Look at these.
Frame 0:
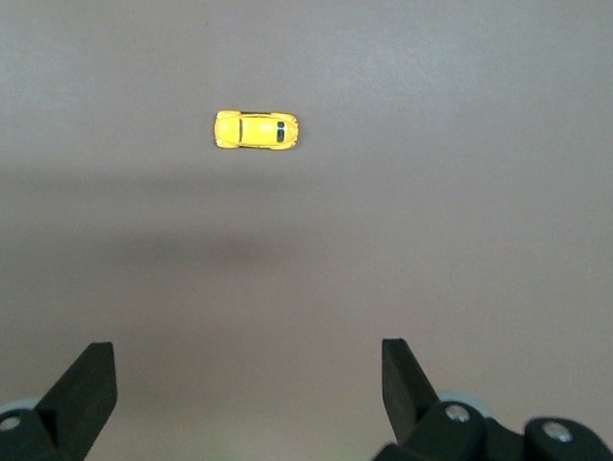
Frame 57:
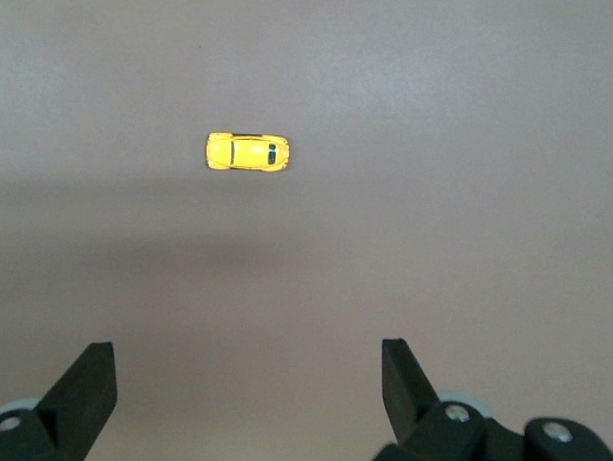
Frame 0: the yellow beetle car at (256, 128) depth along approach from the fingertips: 16 in.
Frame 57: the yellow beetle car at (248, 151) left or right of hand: Left.
